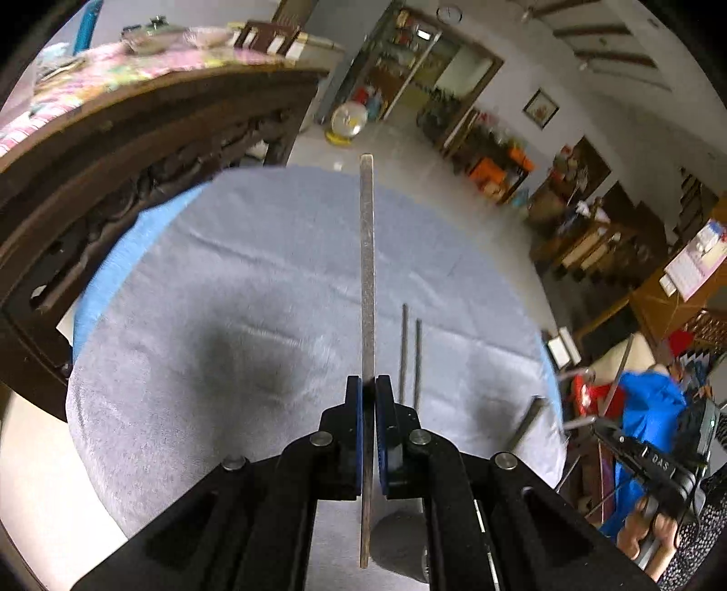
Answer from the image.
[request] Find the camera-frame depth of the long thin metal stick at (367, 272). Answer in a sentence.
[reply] Measured from the camera, the long thin metal stick at (367, 272) is 118mm away.
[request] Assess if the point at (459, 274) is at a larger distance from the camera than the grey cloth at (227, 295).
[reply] Yes.
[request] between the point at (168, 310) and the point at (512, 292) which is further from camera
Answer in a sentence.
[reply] Of the point at (168, 310) and the point at (512, 292), the one farther from the camera is the point at (512, 292).
